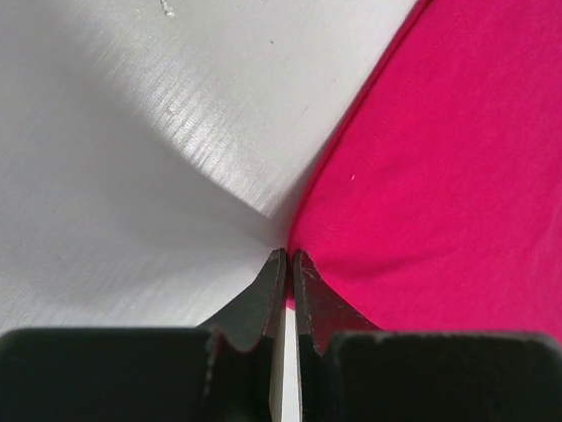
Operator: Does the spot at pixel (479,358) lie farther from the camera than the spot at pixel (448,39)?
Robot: No
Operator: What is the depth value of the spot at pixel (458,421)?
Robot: 2.9 centimeters
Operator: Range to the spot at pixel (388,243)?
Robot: 17.8 centimeters
